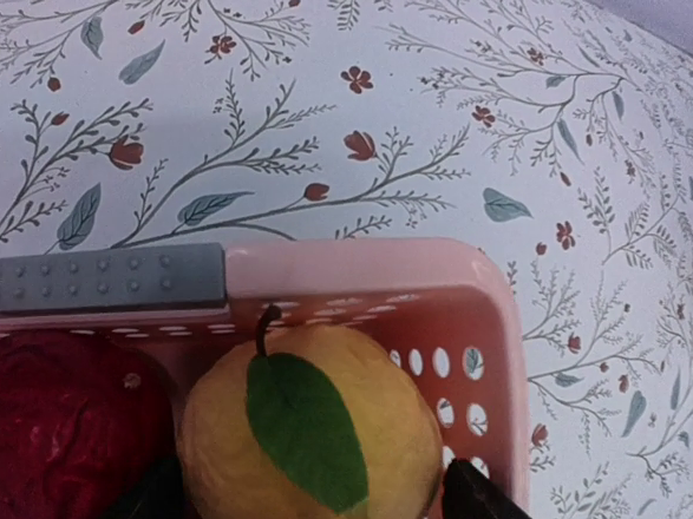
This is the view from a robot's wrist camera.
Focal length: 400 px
### In a per-half count of items, which half's total, left or right, does the yellow fruit seen at (221,461) add to?
Left

### To blur out the part of the pink basket seen at (475,295) for privacy, which half of the image can stay sharp, right or left?
Left

